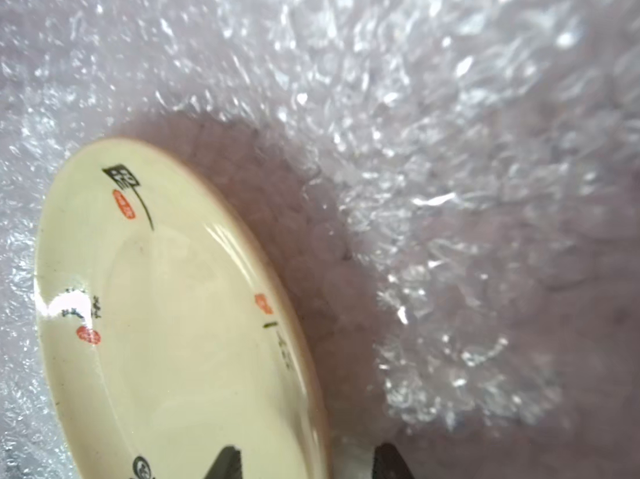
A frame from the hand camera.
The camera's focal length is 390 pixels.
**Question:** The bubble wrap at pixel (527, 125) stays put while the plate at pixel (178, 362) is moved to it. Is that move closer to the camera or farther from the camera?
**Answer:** closer

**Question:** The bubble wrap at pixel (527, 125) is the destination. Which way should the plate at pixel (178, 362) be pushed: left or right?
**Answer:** right

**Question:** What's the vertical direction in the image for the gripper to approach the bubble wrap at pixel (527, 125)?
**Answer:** up

